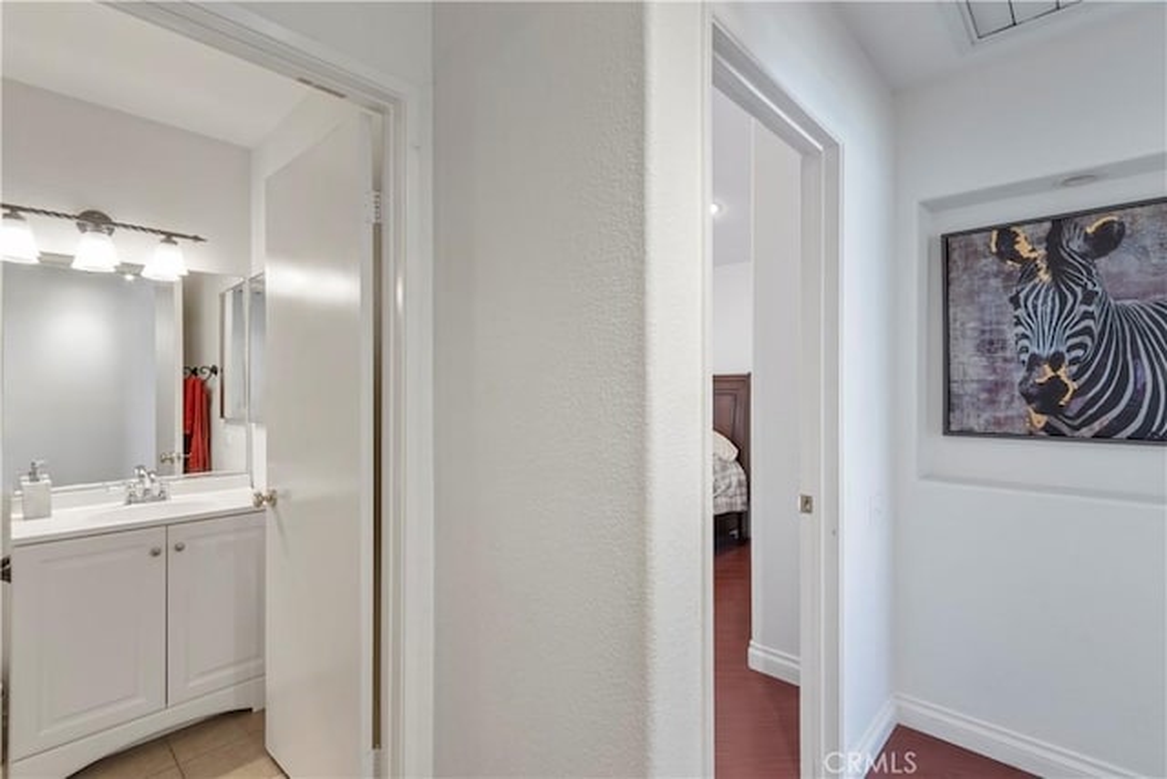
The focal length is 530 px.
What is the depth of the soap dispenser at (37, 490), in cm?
205.7
